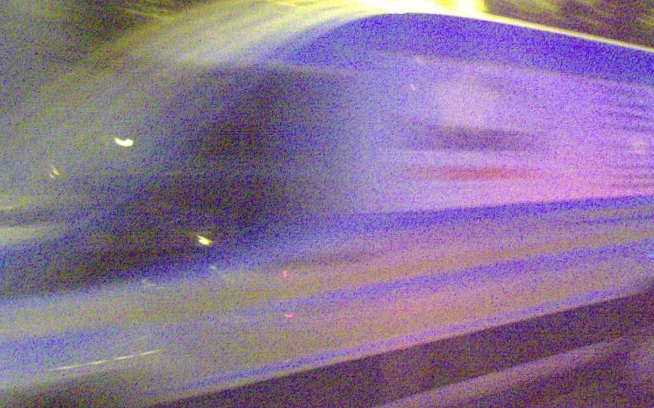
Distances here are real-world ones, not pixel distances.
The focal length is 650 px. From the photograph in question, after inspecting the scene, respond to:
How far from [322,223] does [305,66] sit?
2.16ft

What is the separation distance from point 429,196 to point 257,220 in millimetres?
857

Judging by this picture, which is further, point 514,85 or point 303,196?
point 514,85

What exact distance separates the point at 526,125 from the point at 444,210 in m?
0.75

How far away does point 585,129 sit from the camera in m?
3.83

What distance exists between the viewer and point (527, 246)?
11.6 feet

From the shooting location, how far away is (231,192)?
267 centimetres

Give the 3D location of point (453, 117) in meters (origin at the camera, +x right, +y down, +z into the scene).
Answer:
(0.65, -0.43, 3.30)

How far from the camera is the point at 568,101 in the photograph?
377cm

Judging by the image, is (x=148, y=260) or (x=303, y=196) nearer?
(x=303, y=196)

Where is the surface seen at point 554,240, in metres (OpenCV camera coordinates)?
(1.30, 0.20, 3.62)

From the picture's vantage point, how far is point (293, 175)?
9.23 ft

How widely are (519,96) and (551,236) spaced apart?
2.59 ft

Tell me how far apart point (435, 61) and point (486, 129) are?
17.7 inches

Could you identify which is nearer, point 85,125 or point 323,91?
point 323,91

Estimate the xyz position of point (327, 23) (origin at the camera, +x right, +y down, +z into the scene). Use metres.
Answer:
(0.01, -0.78, 2.91)

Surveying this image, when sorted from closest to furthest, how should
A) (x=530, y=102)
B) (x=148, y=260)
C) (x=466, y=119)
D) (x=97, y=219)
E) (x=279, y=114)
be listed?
1. (x=97, y=219)
2. (x=279, y=114)
3. (x=466, y=119)
4. (x=530, y=102)
5. (x=148, y=260)

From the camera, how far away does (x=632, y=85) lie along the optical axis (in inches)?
162

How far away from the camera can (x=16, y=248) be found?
7.52 ft

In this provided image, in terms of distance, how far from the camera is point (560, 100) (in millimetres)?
3726

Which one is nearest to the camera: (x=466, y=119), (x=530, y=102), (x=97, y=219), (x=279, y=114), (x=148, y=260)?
(x=97, y=219)

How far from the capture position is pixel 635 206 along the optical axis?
4.09 m

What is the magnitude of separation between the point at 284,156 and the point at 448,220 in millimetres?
929
